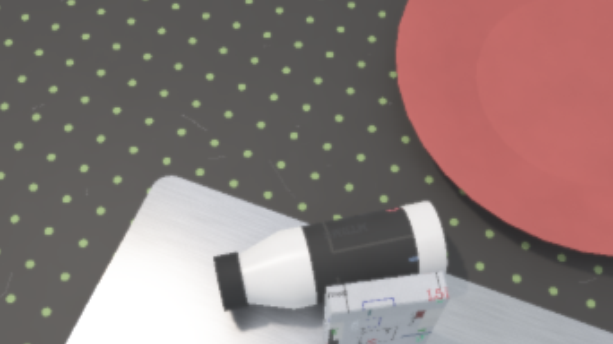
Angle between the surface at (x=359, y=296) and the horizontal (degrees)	0
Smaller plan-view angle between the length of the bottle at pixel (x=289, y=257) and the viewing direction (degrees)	78
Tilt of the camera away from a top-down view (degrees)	28
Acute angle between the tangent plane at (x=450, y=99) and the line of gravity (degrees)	69
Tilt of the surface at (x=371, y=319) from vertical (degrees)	0
